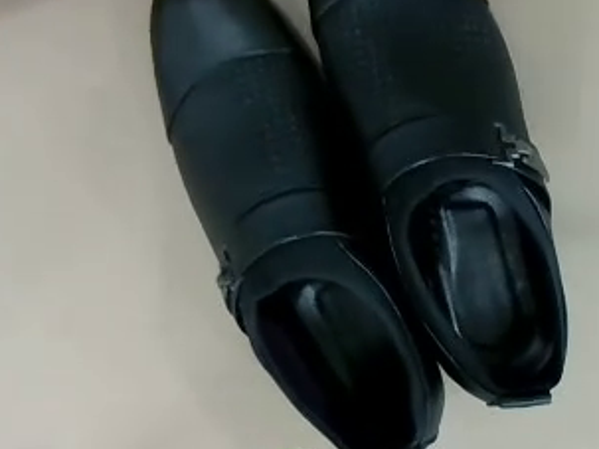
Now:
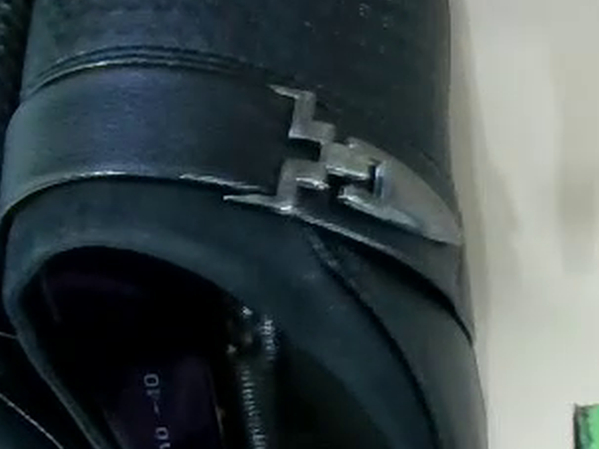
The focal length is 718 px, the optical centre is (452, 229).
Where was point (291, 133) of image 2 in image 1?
[502, 139]
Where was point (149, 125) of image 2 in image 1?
[458, 137]
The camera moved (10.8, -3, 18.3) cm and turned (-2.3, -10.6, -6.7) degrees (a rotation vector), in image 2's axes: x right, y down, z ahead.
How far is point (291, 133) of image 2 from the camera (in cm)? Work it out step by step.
Same point in image 1: (502, 139)
Lens distortion: small
Without the rotation = (502, 139) rotated by (2.3, 10.6, 6.7) degrees = (652, 121)
Parallax in x = 652 − 291 = 361 px
Pixels from centre = 652 − 452 = 200 px
Depth = (focal length × move right − pixels from centre × move ahead) / parallax = (718 × 10.8 − 200 × 18.3) / 361 = (7754.4 − 3660) / 361 = 4094.4 / 361 = 11.3 cm
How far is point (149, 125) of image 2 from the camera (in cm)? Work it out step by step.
Same point in image 1: (458, 137)
Lens distortion: too large to triangulate
Depth ≈ 10.4 cm
